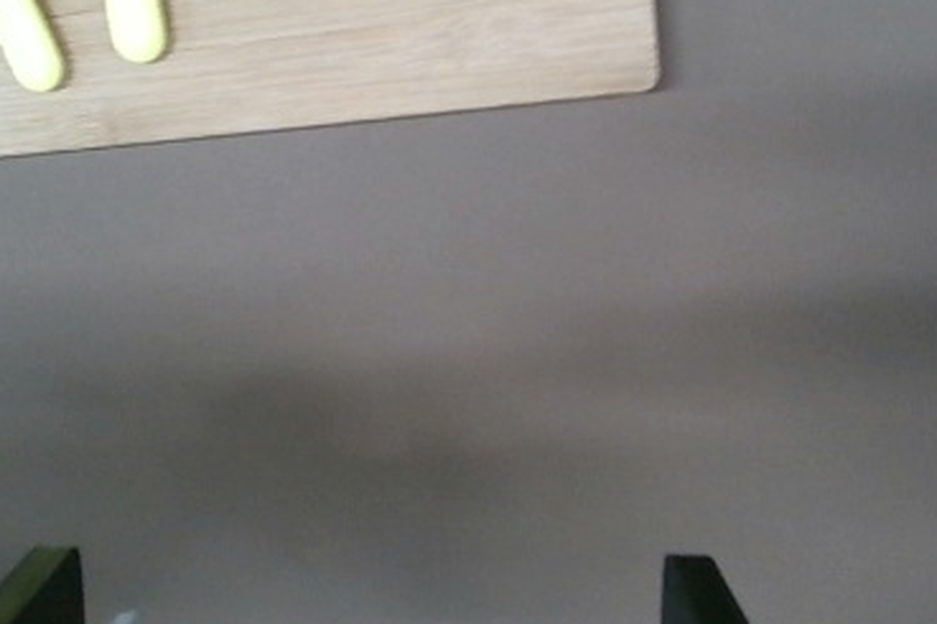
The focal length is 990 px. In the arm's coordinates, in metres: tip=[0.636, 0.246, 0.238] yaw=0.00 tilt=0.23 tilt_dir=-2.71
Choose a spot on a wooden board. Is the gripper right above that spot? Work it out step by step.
Wooden board: pixel (296, 34)
Going straight down, the gripper lands at: (537, 240)
Error right in the image ≈ -0.092 m
Error up in the image ≈ 0.082 m
Image right, in the arm's axes = (cos(yaw), sin(yaw)) = (cos(0.00), sin(0.00)) = (1.000, 0.000)
Image up, in the arm's axes = (-sin(yaw), cos(yaw)) = (0.000, 1.000)
Move = error right × image right + error up × image up = -0.092 × (1.000, 0.000) + 0.082 × (0.000, 1.000) = (-0.092, 0.082) m
Goal = tip + move = (0.636, 0.246) + (-0.092, 0.082) = (0.544, 0.328) m
Length of the move = √((-0.092)² + 0.082²) = 0.123 m
Lined up (within 0.02 m)? 0.123 ≥ 0.02, so no
